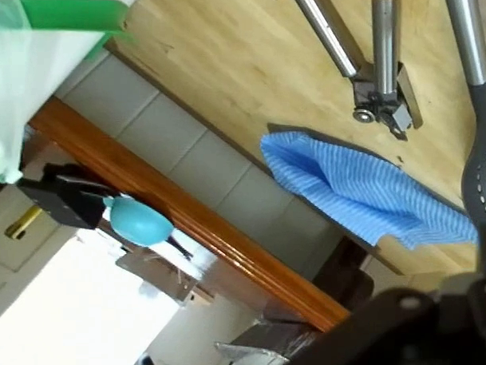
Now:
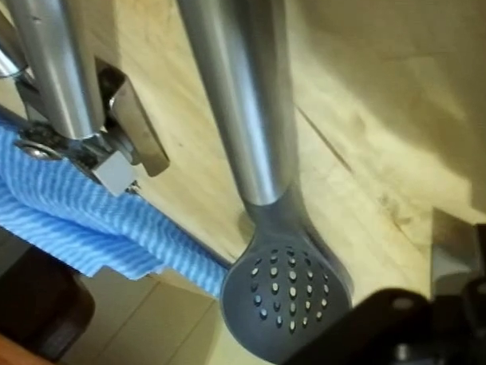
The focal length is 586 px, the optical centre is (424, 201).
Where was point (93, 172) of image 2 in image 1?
[393, 116]
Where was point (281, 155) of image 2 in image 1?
[484, 51]
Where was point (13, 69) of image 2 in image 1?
[353, 71]
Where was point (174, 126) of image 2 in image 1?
[426, 88]
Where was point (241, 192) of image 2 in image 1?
[468, 78]
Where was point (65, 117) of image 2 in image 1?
[383, 75]
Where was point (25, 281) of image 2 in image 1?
[328, 276]
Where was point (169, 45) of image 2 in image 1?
[425, 29]
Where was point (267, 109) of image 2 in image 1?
[476, 22]
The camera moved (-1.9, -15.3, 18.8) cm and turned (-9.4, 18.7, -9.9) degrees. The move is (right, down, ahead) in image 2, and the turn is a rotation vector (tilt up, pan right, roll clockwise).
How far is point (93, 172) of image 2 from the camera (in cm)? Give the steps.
Match in image 1: (393, 116)
Lens distortion: small
Without the rotation = (393, 116) rotated by (9.4, -18.7, 9.9) degrees = (212, -18)
Shift in y = -18 - 172 = -190 px
Pixels from centre = -18 - 201 = -219 px
Depth = (focal length * move down - pixels from centre * move ahead) / shift = (586 * (-15.3) - (-219) * 18.8) / (-190) = (-8965.8 - (-4117.2)) / (-190) = -4848.6 / (-190) = 25.5 cm
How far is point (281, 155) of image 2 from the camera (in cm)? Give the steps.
Match in image 1: (484, 51)
Lens distortion: small
Without the rotation = (484, 51) rotated by (9.4, -18.7, 9.9) degrees = (325, -63)
Shift in y = -63 - 155 = -218 px
Pixels from centre = -63 - 201 = -264 px
Depth = (focal length * move down - pixels from centre * move ahead) / shift = (586 * (-15.3) - (-264) * 18.8) / (-218) = (-8965.8 - (-4963.2)) / (-218) = -4002.6 / (-218) = 18.4 cm
